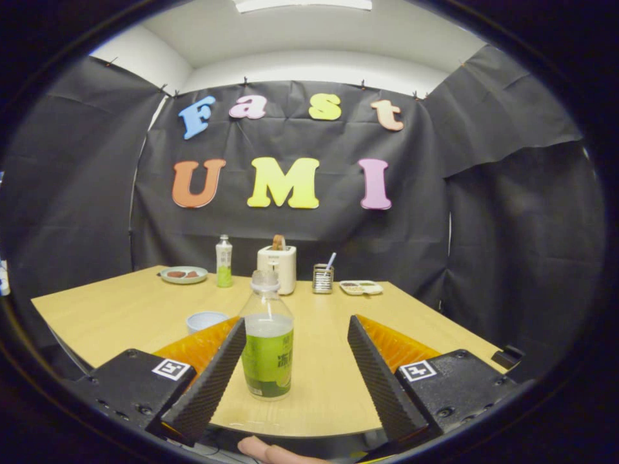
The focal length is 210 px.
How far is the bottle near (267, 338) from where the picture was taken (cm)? 16.1 centimetres.
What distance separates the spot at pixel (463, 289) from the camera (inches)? 29.3 inches.
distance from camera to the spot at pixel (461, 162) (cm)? 75.9 centimetres.
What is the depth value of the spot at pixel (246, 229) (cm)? 94.7 centimetres.
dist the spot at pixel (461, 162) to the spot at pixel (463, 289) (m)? 0.709 metres.
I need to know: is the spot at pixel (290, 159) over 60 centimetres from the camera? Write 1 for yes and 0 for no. 1
